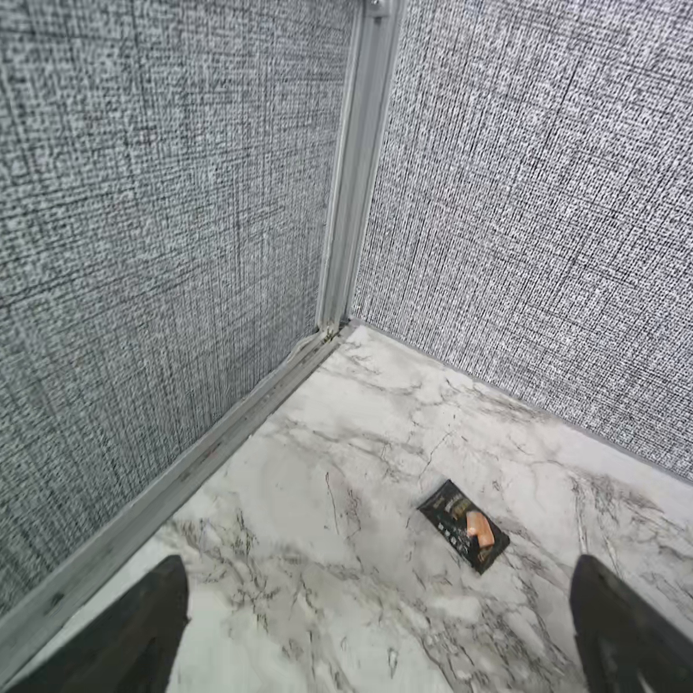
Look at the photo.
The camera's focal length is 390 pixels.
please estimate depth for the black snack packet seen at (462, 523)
~35.0 cm
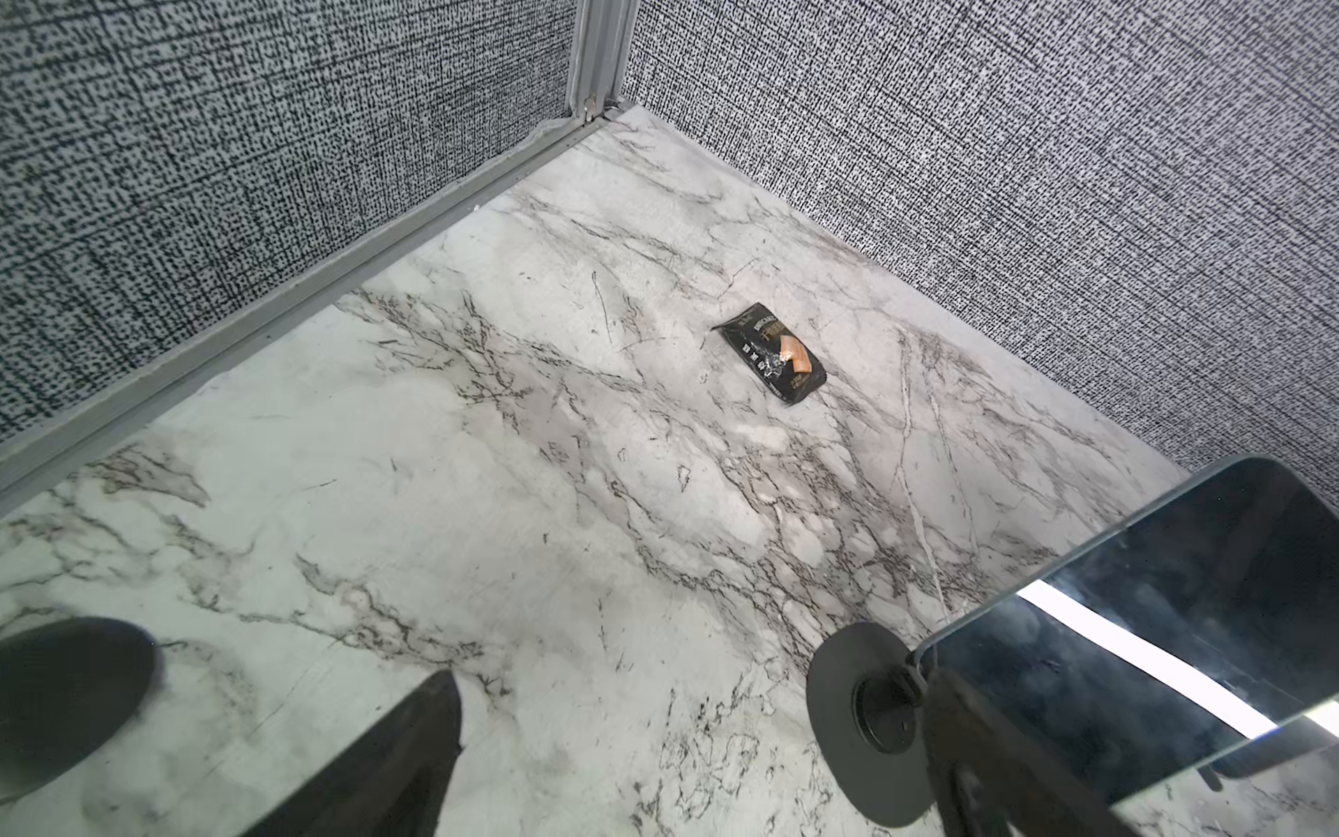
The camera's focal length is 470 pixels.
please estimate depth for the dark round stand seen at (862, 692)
~23.8 cm
